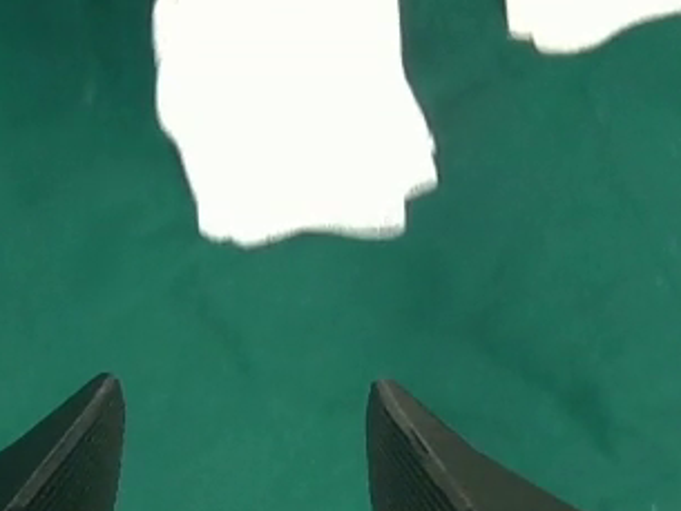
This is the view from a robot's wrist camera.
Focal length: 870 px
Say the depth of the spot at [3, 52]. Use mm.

About 179 mm.

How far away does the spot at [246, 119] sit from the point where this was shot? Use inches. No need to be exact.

About 7 in.

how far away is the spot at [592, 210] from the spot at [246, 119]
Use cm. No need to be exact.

Roughly 10 cm.

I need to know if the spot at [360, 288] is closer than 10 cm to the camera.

no

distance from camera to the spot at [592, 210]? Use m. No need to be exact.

Close to 0.23 m.

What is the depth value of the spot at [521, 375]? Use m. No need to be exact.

Looks like 0.26 m.

